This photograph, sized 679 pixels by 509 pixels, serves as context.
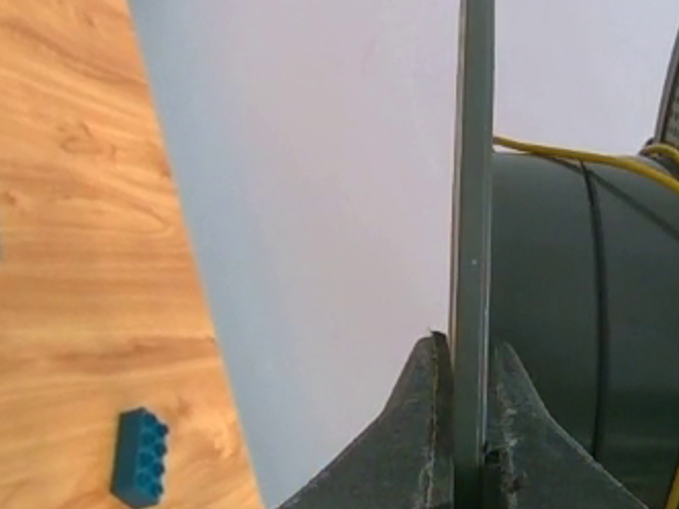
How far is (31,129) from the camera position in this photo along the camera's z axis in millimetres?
670

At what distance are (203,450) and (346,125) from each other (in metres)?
0.355

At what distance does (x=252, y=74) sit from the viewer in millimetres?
950

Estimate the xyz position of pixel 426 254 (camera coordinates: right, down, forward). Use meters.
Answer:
(0.090, 0.000, 0.894)

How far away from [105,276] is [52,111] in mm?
131

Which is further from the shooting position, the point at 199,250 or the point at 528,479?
the point at 199,250

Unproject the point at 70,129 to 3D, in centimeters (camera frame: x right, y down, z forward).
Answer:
(-20.5, -9.7, 72.5)

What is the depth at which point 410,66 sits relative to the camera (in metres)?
0.907

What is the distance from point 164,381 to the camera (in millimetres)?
746

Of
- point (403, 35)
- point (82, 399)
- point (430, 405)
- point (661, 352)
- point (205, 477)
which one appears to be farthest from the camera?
point (403, 35)

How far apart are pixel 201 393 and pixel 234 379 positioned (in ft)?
0.452

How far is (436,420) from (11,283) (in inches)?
21.11

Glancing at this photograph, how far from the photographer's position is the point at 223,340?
0.940m

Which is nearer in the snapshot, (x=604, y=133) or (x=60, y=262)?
(x=60, y=262)

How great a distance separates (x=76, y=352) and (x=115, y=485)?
0.094 m

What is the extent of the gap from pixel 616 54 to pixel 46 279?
1.841ft

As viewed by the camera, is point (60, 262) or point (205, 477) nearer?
point (60, 262)

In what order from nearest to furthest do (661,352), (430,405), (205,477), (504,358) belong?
(430,405), (504,358), (661,352), (205,477)

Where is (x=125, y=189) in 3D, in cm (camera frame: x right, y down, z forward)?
(-17.6, -5.5, 77.9)

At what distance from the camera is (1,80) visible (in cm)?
65.4

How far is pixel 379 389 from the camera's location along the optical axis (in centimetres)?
89.9

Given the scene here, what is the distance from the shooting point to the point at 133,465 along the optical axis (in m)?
0.637

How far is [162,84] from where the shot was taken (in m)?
0.973
